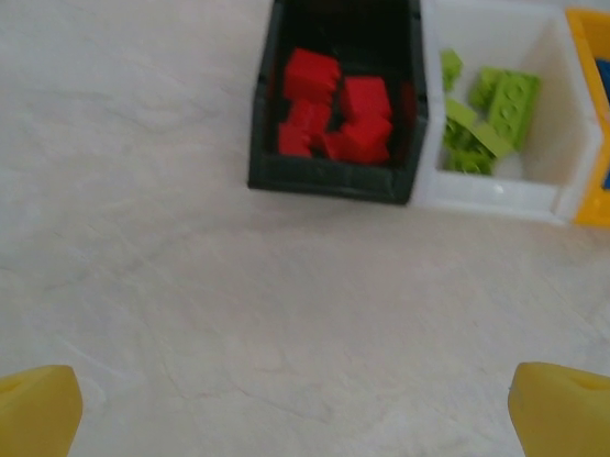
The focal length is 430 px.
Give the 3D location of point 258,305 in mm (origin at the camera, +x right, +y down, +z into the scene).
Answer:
(-32, 54, 304)

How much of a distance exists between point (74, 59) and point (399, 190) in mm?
325

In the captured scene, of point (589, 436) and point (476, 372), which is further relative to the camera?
point (476, 372)

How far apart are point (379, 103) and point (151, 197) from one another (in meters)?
0.195

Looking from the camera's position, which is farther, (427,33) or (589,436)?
(427,33)

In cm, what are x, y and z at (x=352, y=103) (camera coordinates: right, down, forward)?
(3.7, -9.9, 34.1)

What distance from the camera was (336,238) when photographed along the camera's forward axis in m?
0.333

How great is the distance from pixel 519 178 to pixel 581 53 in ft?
0.343

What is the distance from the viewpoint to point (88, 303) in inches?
11.54

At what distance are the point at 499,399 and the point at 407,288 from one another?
93 mm

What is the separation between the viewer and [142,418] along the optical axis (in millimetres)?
264

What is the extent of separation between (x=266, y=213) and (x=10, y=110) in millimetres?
245

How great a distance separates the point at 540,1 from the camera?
501mm

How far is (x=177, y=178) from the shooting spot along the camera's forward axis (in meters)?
0.346

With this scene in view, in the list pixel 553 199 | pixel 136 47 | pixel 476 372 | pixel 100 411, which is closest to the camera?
pixel 100 411

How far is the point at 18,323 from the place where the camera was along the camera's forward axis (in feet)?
0.927

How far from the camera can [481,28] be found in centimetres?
37.1

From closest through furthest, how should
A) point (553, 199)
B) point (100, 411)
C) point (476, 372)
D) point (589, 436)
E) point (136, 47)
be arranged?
point (589, 436) < point (100, 411) < point (476, 372) < point (553, 199) < point (136, 47)

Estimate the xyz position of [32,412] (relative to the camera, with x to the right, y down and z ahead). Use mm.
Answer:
(-49, 33, 76)

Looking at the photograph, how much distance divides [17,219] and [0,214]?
14 mm

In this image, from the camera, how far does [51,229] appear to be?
0.316 metres

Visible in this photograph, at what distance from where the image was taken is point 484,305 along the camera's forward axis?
0.319 meters

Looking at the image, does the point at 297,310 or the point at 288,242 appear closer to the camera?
the point at 297,310
